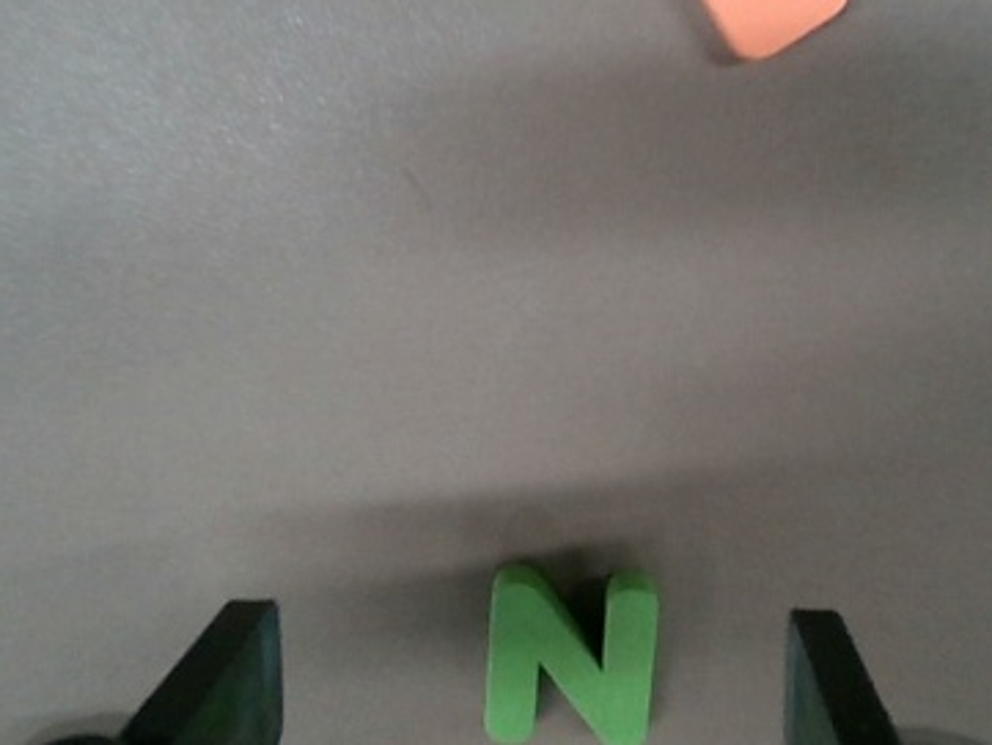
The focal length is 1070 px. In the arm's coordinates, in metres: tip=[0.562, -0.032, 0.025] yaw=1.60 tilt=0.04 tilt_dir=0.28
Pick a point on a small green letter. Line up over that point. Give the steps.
Small green letter: at (531, 639)
Going straight down, the gripper lands at: (539, 610)
Gap right in the image ~ -0.001 m
Gap up in the image ~ -0.006 m
Image right, in the arm's axes = (cos(yaw), sin(yaw)) = (cos(1.60), sin(1.60)) = (-0.029, 1.000)
Image up, in the arm's axes = (-sin(yaw), cos(yaw)) = (-1.000, -0.029)
Move = gap right * image right + gap up * image up = -0.001 * (-0.029, 1.000) + (-0.006) * (-1.000, -0.029) = (0.006, -0.001) m
Target = tip + move = (0.562, -0.032) + (0.006, -0.001) = (0.568, -0.033) m
Length of the move = sqrt(0.006**2 + (-0.001)**2) = 0.006 m
Lined up before the move (within 0.02 m)? 0.006 < 0.02, so yes
